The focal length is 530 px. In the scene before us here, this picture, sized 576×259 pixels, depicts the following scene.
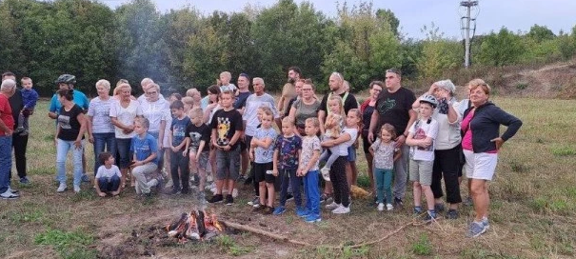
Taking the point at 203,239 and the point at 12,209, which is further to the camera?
the point at 12,209

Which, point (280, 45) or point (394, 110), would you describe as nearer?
point (394, 110)

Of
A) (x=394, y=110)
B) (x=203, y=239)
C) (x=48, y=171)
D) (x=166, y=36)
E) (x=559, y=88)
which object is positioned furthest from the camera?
(x=166, y=36)

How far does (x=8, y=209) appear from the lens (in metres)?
7.25

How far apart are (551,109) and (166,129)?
1877 centimetres

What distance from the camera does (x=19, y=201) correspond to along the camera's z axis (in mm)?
7696

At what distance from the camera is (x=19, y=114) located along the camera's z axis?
822 centimetres

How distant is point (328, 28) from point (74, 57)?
20.2m

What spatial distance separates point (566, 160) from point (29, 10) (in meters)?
43.2

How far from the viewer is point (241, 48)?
43240 mm

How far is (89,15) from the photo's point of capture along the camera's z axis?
42.2m

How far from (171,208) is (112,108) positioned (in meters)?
1.92

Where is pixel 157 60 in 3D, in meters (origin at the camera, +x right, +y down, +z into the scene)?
(-9.12, -4.82, 37.13)

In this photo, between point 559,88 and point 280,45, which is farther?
point 280,45

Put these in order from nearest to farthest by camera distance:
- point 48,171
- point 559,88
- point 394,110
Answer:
point 394,110 < point 48,171 < point 559,88

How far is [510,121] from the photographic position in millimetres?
5788

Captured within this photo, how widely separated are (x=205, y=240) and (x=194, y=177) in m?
3.33

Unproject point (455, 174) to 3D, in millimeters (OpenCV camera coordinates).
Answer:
(2080, 562, 6622)

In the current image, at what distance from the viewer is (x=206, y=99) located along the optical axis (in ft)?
30.8

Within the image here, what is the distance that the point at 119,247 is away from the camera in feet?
18.4

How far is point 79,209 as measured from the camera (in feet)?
23.9

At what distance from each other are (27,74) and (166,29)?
12.3 meters

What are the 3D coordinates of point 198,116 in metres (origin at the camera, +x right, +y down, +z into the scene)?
(-1.31, -0.19, 7.78)
